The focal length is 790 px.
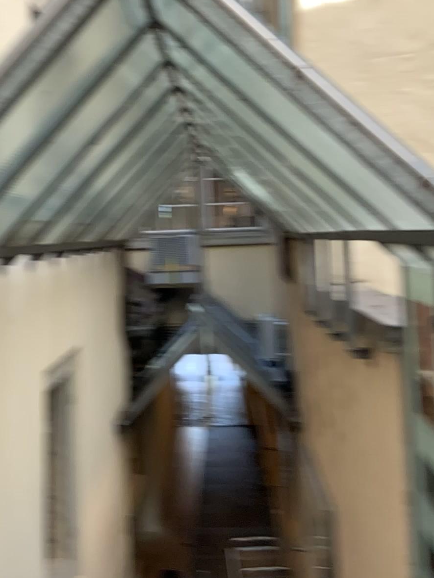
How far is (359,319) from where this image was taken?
12.3 feet

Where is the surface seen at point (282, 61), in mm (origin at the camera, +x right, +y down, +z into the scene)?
(168, -583, 2001)

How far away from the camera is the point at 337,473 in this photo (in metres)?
4.43

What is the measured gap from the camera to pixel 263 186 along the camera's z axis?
12.3 feet

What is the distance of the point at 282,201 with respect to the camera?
12.2 feet

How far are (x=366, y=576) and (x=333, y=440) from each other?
0.82m

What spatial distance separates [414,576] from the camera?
3.03 m

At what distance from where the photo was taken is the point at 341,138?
6.67ft

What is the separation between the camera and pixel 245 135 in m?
3.23

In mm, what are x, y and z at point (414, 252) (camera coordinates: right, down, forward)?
(624, -116, 2542)

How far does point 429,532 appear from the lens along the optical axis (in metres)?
2.83

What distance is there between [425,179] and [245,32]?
0.60 m

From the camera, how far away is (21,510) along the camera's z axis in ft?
13.0

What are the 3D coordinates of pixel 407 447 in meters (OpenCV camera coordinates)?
(0.71, 0.59, 3.06)
